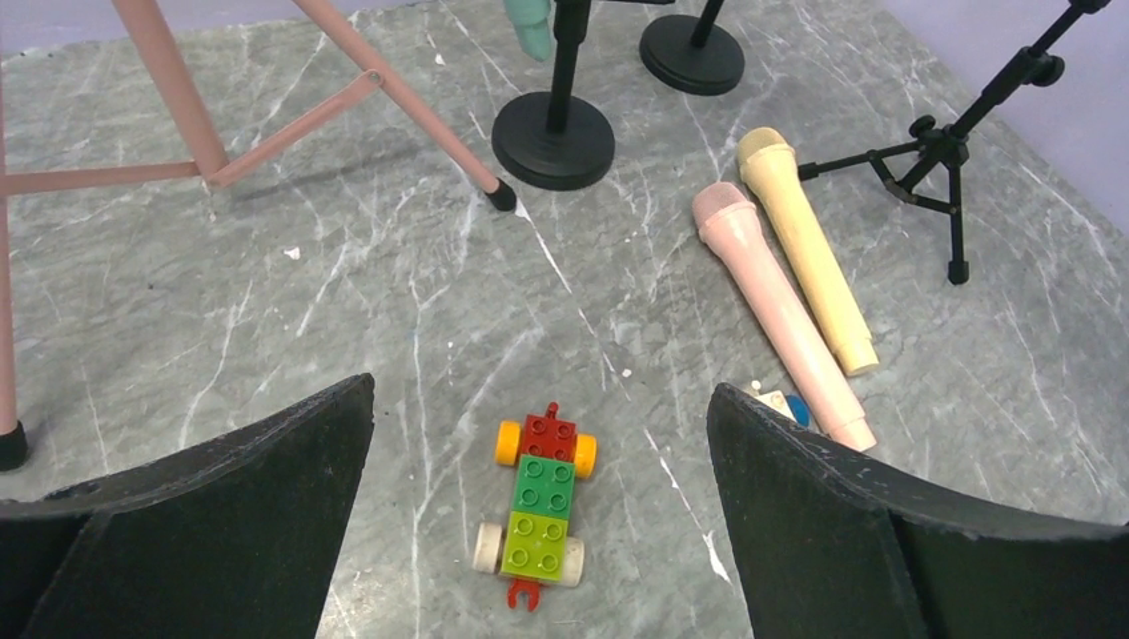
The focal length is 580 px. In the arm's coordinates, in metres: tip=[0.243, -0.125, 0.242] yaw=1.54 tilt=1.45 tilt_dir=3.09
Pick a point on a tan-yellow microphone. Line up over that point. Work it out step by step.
Tan-yellow microphone: pixel (766, 156)
Where the gripper would land: (486, 545)
Error right in the image ~ 0.214 m
Error up in the image ~ 0.327 m
Image right, in the arm's axes = (cos(yaw), sin(yaw)) = (cos(1.54), sin(1.54)) = (0.031, 1.000)
Image up, in the arm's axes = (-sin(yaw), cos(yaw)) = (-1.000, 0.031)
Move = error right * image right + error up * image up = 0.214 * (0.031, 1.000) + 0.327 * (-1.000, 0.031) = (-0.320, 0.224) m
Target = tip + move = (0.243, -0.125) + (-0.320, 0.224) = (-0.077, 0.099) m
Length of the move = sqrt((-0.320)**2 + 0.224**2) = 0.391 m
Lined up to begin with (within 0.02 m)? 0.391 >= 0.02, so no
